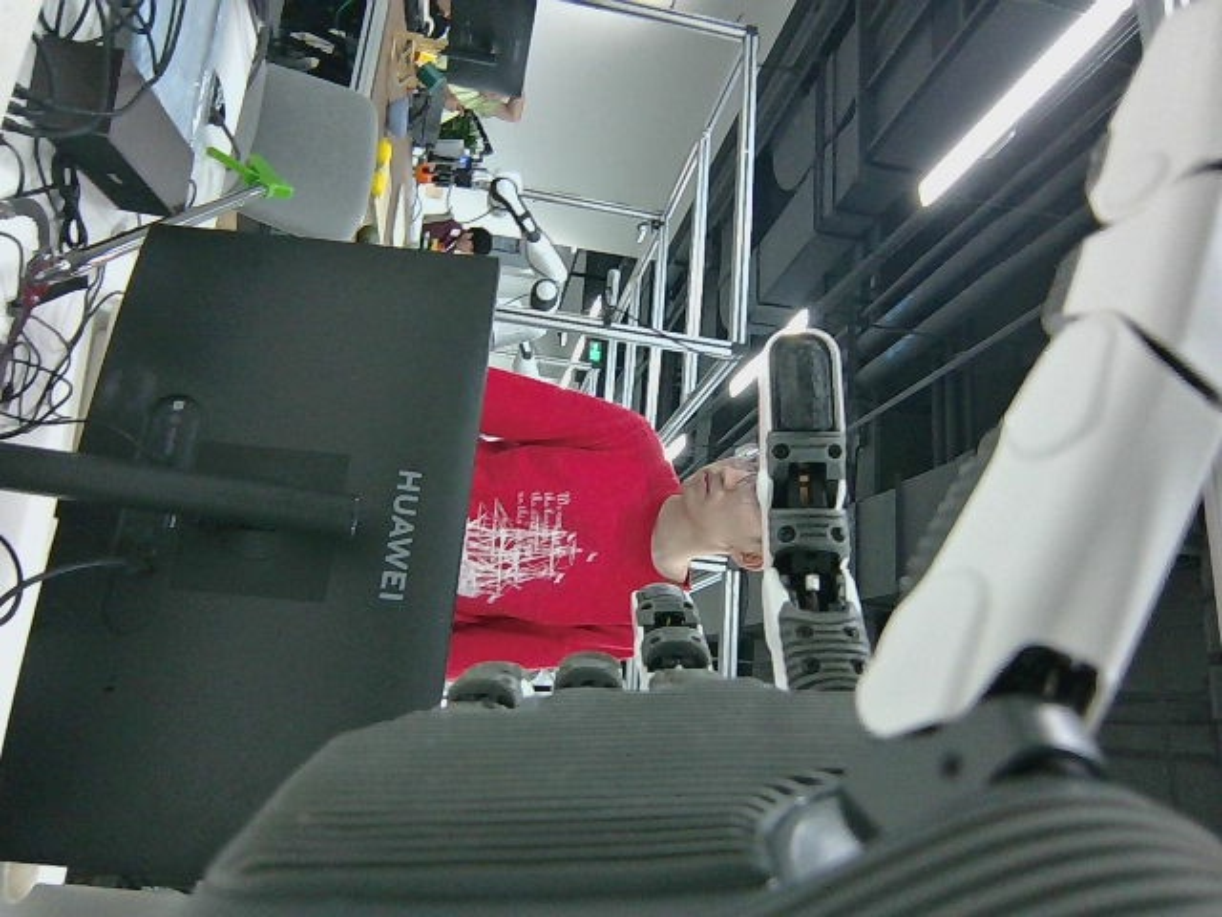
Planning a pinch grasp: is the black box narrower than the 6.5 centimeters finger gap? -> no
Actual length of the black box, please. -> 22.2 centimeters
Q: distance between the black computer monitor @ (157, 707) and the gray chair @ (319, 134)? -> 157.9 centimeters
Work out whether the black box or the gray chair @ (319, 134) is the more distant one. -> the gray chair
